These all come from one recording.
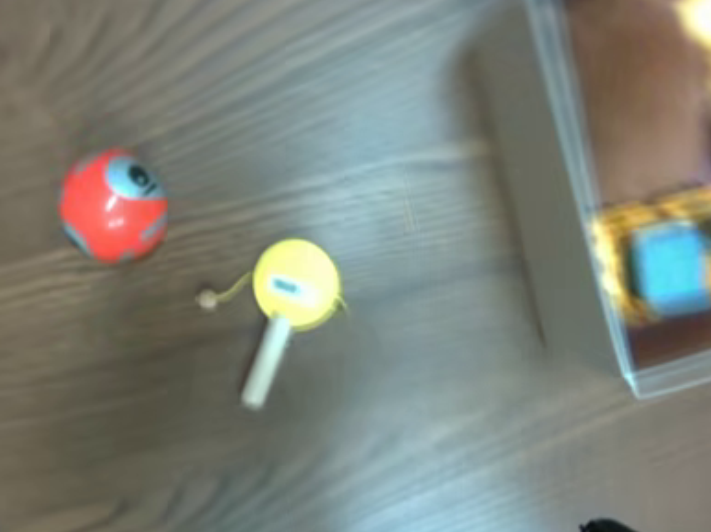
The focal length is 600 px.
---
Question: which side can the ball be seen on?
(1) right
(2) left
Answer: 2

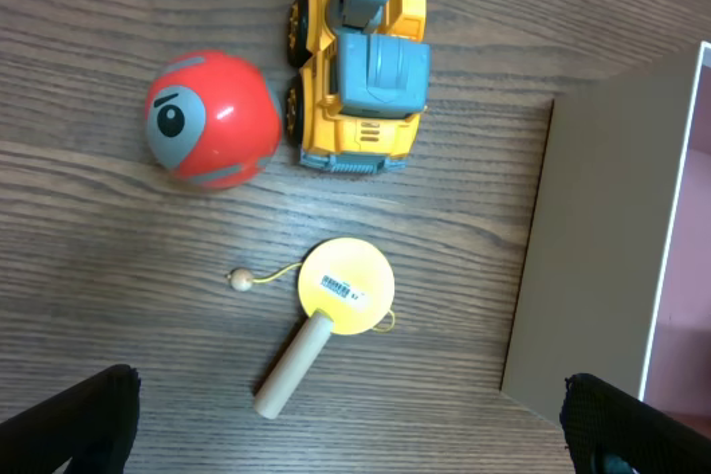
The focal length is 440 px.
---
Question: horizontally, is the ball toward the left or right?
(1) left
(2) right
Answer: 1

